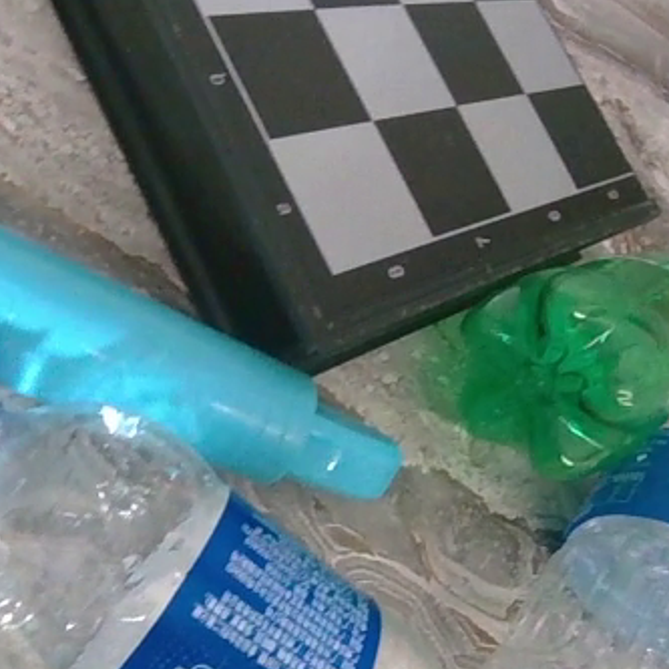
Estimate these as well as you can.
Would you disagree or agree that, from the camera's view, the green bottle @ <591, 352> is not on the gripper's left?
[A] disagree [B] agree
[B]
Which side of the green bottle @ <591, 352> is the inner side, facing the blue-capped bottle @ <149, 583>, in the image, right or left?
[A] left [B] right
[A]
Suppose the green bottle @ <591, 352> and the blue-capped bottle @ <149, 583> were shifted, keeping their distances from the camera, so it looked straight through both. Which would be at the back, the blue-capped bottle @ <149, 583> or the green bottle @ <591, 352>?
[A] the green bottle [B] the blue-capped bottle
[A]
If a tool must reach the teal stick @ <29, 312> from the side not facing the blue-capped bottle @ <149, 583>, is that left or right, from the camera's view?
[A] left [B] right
[A]
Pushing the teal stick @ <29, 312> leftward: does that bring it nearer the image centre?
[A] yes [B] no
[B]
